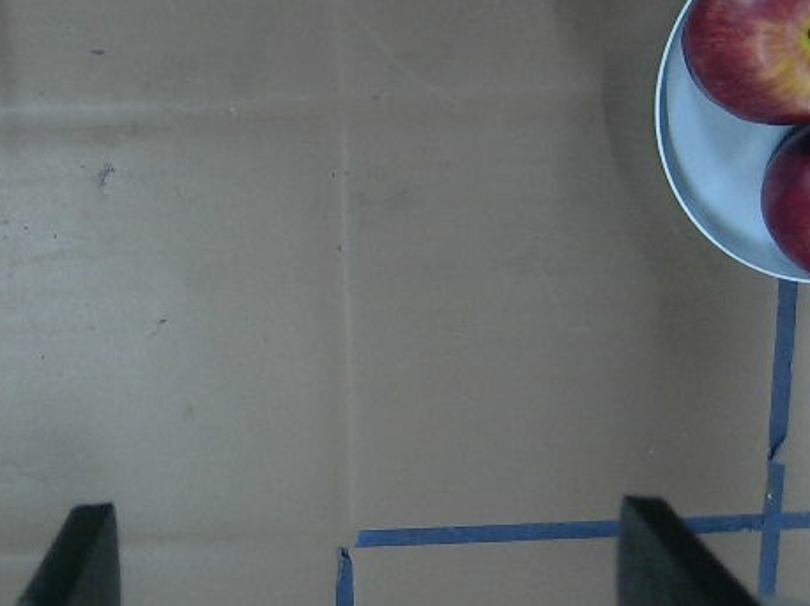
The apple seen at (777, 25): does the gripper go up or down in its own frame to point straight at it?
up
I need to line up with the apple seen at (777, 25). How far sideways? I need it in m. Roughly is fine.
right 0.18 m
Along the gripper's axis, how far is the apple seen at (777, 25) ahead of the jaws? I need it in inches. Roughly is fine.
about 8 in
